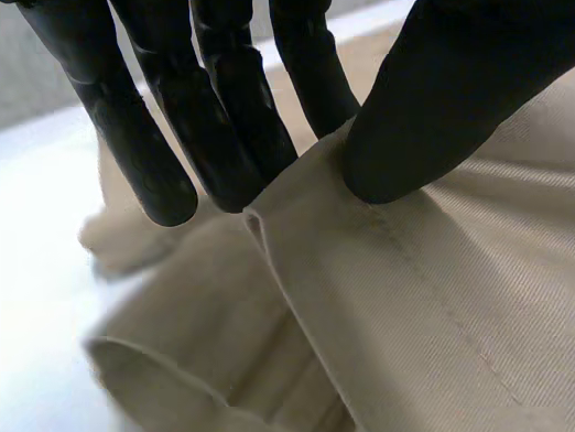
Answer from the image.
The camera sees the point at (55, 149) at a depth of 20.3 in.
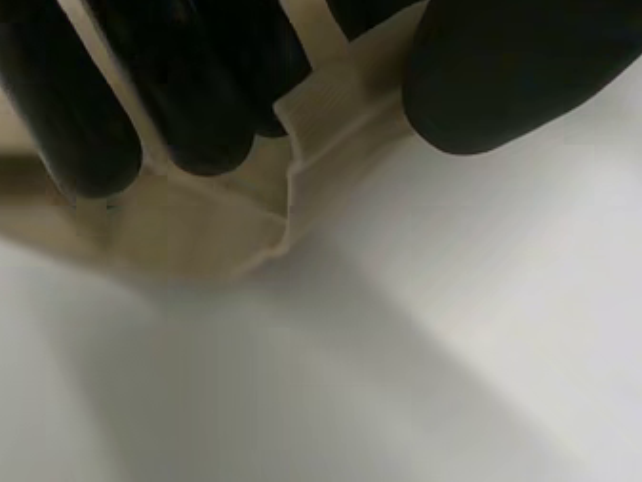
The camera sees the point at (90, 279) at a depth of 9.5 in.
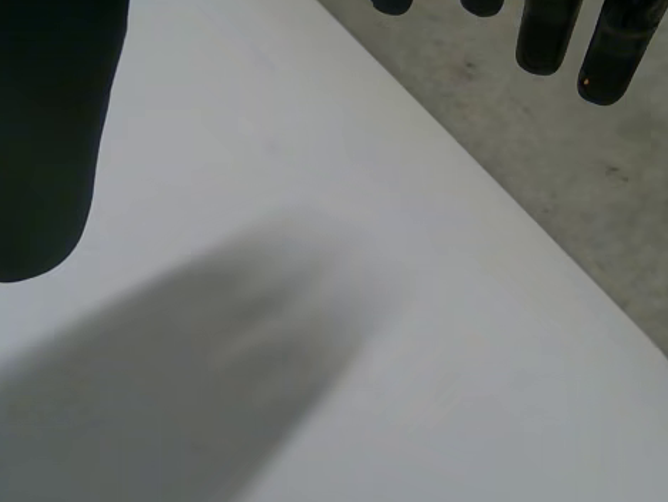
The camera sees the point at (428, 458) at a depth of 11.4 in.
